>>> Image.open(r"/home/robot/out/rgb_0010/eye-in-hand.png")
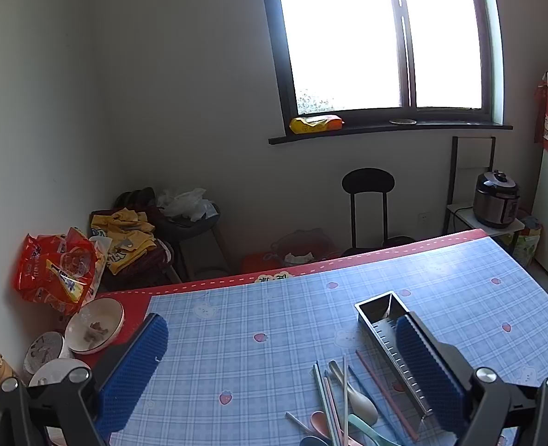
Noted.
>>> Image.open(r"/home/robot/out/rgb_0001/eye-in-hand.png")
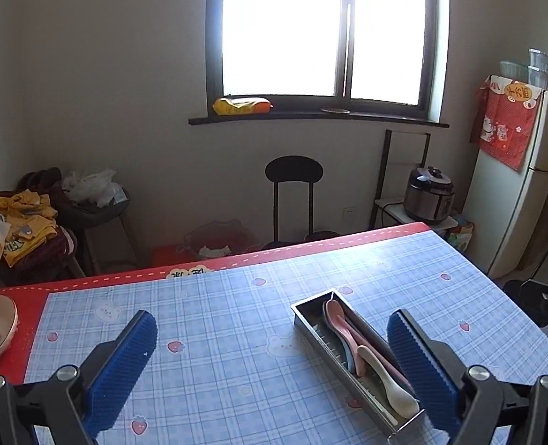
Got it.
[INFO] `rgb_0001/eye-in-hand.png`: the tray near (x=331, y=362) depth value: 0.411 meters.
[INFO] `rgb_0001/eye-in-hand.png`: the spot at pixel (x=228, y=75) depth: 1.215 meters.
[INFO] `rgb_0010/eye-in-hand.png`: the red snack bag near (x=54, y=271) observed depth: 0.577 meters.
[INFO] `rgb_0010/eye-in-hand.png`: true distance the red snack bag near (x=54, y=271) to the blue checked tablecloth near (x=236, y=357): 0.519 meters.
